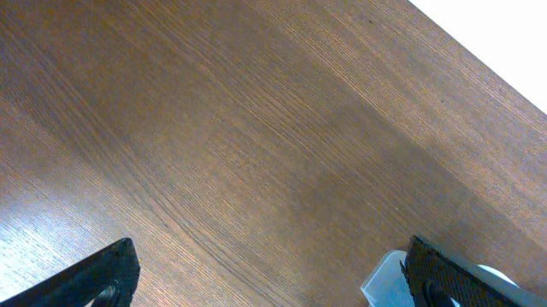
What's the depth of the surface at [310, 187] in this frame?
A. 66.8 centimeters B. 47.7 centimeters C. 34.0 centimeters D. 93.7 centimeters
C
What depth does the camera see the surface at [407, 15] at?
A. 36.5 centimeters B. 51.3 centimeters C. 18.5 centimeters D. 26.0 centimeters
A
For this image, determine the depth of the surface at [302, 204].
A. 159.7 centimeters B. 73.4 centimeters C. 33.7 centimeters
C
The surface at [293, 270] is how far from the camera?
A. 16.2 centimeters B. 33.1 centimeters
B
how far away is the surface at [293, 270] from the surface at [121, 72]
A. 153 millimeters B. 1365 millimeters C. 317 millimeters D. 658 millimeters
C
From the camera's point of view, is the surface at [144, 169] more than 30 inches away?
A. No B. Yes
A
